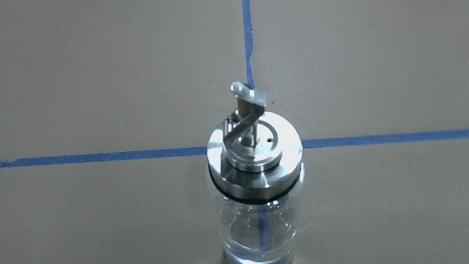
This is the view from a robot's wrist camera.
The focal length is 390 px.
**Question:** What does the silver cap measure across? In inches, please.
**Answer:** 2.0 inches.

